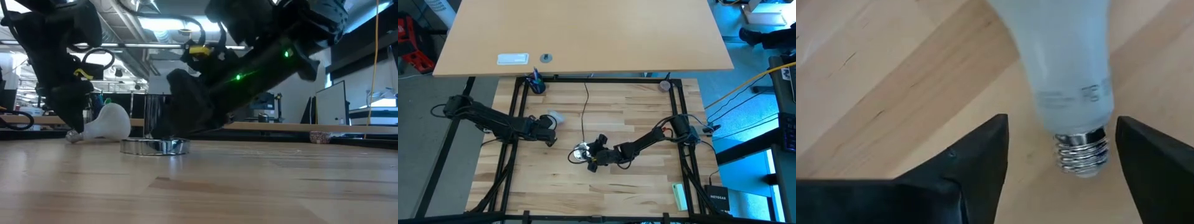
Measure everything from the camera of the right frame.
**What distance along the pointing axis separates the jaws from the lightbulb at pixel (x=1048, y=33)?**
0.013 metres

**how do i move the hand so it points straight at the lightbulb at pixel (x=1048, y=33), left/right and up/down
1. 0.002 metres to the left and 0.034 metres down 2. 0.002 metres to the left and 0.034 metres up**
2

